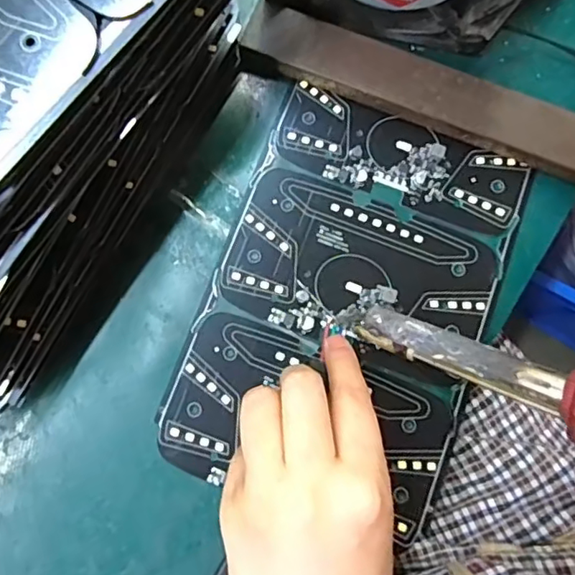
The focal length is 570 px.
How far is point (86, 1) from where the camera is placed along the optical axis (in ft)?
0.574

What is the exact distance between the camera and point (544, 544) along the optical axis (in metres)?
0.396

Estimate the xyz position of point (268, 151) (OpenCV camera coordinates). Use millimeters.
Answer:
(-11, -72, 292)

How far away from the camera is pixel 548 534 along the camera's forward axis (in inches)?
15.62

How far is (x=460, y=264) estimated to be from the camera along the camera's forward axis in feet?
0.957

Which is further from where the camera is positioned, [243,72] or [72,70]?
[243,72]

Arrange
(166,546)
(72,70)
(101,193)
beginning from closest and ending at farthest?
(72,70), (101,193), (166,546)

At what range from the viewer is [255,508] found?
0.724 ft

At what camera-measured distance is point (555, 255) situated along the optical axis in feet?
2.845

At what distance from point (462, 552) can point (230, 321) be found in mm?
234

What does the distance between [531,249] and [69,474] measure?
0.255 m

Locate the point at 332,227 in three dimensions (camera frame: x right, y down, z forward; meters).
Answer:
(0.022, -0.032, 0.290)

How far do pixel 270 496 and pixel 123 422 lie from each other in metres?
0.098

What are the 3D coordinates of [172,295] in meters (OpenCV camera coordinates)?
(-0.058, 0.003, 0.283)

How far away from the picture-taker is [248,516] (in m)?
0.223

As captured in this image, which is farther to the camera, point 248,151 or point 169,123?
point 248,151

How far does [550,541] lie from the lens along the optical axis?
0.396m

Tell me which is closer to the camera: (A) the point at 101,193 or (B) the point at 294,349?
(A) the point at 101,193

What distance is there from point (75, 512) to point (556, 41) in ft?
1.133

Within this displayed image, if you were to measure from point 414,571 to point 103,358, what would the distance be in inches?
9.92

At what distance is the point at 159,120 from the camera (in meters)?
0.257

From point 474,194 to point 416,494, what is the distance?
0.149m

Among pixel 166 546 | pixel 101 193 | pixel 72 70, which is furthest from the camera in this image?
pixel 166 546
